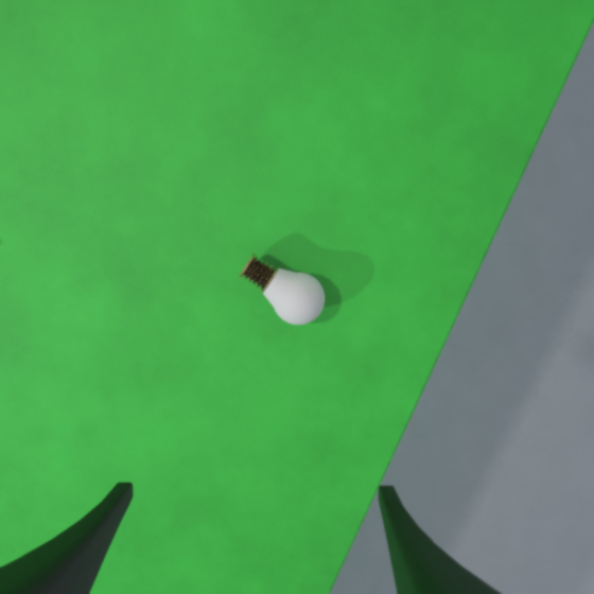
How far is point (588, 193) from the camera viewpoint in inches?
35.99

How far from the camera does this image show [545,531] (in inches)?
41.57

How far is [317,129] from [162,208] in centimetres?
10.0

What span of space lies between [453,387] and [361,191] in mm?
758

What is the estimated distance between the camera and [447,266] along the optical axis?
0.323m

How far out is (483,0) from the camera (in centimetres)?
29.1

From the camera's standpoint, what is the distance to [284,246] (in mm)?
321

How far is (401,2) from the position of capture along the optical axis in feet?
0.957

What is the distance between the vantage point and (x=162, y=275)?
0.325 m

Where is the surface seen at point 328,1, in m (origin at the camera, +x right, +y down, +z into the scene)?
(0.017, -0.160, 0.292)

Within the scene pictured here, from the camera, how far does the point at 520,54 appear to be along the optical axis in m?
0.297

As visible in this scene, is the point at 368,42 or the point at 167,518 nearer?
the point at 368,42

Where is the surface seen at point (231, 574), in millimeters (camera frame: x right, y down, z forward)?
(-45, 190, 370)

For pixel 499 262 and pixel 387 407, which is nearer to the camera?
pixel 387 407

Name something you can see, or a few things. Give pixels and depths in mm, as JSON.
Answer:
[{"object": "bulb", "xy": [286, 291], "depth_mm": 299}]

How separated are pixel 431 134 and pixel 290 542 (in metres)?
0.277

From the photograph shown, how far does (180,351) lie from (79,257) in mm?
83

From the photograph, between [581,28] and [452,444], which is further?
[452,444]
